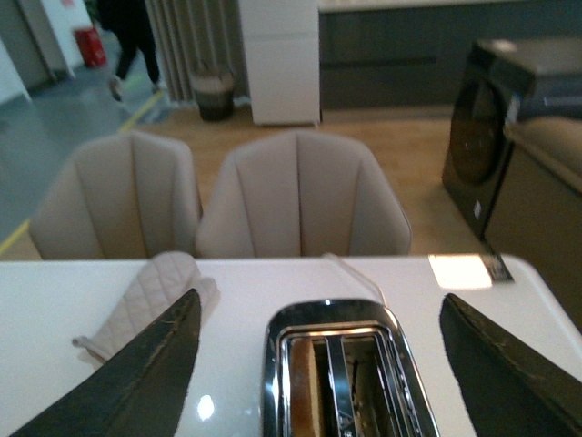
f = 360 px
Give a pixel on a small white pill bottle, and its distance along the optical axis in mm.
This photo doesn't show any small white pill bottle.
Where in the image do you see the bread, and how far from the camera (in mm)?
(302,387), 343 millimetres
